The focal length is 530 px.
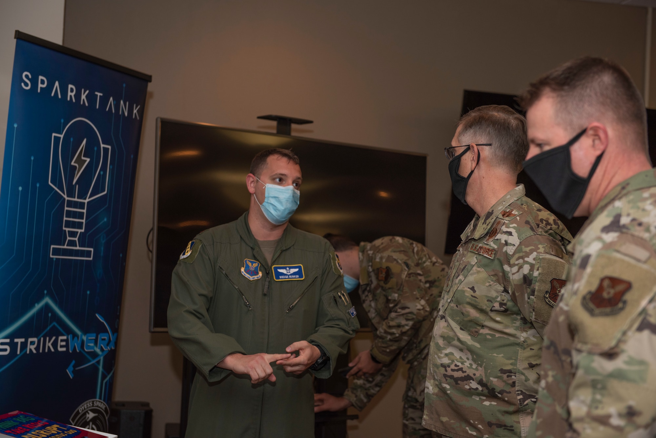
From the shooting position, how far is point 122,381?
3.22 m

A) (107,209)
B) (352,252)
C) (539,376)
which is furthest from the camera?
(352,252)

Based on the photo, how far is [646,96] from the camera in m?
4.41

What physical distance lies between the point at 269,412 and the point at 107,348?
3.31 feet

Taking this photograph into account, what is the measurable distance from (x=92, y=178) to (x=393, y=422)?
2714mm

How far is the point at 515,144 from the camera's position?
5.72 feet

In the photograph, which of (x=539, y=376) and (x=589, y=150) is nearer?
(x=589, y=150)

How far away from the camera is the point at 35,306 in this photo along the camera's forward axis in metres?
2.31

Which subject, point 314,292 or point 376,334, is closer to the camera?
point 314,292

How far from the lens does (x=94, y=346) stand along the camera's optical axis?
2547mm

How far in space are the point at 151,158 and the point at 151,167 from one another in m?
0.06

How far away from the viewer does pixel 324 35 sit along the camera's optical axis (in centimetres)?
379

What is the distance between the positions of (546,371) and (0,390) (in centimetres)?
214

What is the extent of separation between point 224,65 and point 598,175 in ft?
9.62

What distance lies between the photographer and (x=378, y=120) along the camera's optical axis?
12.9 feet

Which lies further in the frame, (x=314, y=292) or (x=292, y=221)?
(x=292, y=221)

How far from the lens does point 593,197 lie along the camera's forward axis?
1041 millimetres

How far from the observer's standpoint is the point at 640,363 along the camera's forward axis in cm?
81

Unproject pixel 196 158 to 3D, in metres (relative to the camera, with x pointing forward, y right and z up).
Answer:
(2.95, -0.73, 0.34)

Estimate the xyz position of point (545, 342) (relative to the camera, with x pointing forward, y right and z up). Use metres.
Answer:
(1.07, 0.44, -0.25)

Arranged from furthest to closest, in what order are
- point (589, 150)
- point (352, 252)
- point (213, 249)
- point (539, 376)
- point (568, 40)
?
point (568, 40) > point (352, 252) > point (213, 249) > point (539, 376) > point (589, 150)

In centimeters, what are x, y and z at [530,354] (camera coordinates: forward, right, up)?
(155, 59, -40)

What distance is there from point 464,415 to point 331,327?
0.74 meters
